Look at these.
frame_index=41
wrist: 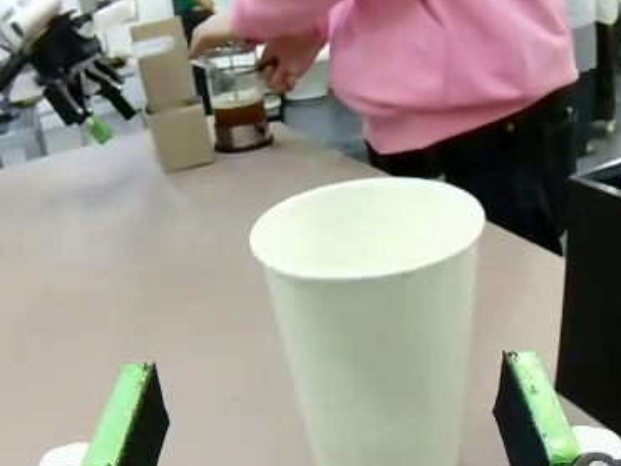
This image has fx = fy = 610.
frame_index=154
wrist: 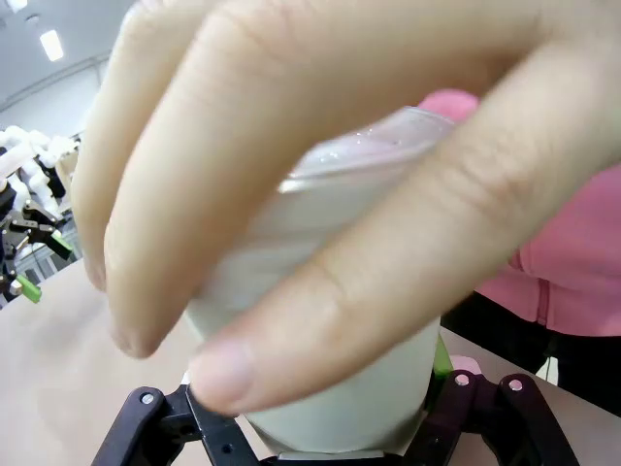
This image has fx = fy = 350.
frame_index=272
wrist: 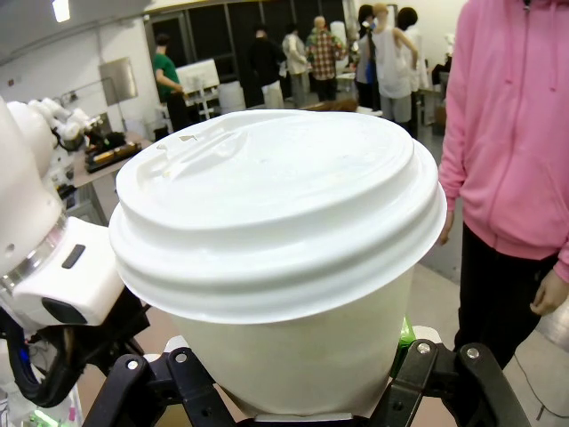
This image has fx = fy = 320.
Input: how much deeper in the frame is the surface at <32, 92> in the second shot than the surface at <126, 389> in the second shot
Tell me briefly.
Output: Around 3.829 meters deeper.
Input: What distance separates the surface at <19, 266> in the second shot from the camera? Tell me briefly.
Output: 1.509 meters or so.
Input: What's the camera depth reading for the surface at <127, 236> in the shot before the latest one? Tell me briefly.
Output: About 0.054 meters.
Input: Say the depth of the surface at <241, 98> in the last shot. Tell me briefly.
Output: About 4.605 meters.
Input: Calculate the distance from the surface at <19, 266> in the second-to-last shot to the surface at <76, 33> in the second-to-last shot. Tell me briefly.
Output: Best guess: 3.411 meters.
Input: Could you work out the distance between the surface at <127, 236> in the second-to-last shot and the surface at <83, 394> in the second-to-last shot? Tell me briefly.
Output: About 0.364 meters apart.
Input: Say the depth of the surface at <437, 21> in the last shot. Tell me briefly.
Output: Approximately 4.070 meters.
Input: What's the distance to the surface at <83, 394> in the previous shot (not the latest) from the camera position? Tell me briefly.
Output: That's 0.298 meters.
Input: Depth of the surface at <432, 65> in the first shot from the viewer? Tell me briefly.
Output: I'd say 0.704 meters.
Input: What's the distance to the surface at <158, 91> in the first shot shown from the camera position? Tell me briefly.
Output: I'd estimate 0.923 meters.
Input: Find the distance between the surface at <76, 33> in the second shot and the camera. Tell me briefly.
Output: Its depth is about 3.135 meters.
